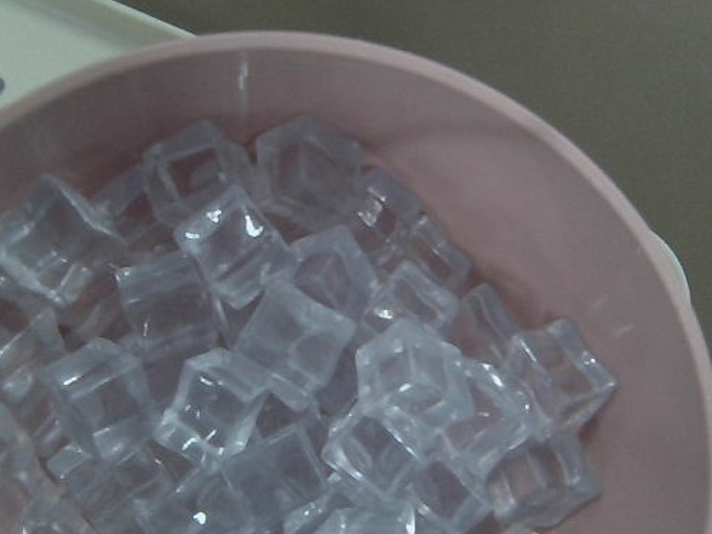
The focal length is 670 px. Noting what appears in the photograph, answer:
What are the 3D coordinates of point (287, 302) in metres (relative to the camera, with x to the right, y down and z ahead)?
(-0.018, 0.009, 0.174)

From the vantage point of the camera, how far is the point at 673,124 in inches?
9.69

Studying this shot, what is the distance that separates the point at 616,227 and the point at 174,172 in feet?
0.35

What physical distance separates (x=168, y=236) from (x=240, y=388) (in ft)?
0.14

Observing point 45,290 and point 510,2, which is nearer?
point 45,290

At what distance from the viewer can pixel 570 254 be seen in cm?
17.2

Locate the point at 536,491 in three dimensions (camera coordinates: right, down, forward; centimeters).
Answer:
(5.1, 6.4, 18.9)

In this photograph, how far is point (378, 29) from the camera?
0.23 metres

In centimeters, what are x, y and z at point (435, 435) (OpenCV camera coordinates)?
(2.1, 4.5, 17.8)

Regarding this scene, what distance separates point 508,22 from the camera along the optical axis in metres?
0.24

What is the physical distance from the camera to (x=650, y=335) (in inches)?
6.29

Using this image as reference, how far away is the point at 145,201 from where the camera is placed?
0.17 m

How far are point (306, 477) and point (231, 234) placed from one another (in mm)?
67

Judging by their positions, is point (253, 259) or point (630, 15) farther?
point (630, 15)

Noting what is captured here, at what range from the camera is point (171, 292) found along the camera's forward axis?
0.571ft

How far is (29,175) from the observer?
0.498 ft

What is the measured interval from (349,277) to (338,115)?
4.4 cm

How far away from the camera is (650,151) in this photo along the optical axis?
24.6 cm

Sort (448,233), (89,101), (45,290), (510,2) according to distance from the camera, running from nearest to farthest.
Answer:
(89,101) < (45,290) < (448,233) < (510,2)

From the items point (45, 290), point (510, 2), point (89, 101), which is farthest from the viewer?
point (510, 2)

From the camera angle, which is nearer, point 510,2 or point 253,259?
point 253,259

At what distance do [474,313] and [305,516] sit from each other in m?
0.08

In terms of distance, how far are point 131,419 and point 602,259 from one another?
0.13 meters
